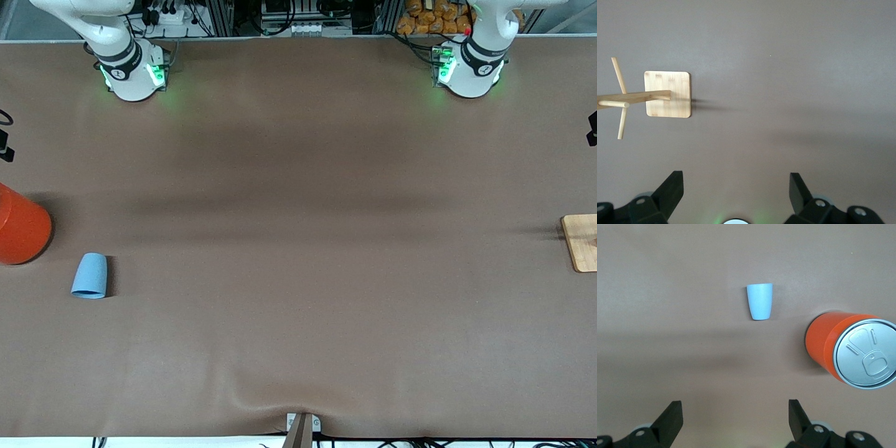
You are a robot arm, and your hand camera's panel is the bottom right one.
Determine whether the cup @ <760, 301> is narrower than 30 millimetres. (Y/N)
N.
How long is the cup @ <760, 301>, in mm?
110 millimetres.
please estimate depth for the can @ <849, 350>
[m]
0.405 metres.
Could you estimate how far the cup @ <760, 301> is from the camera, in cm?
52.9 centimetres.
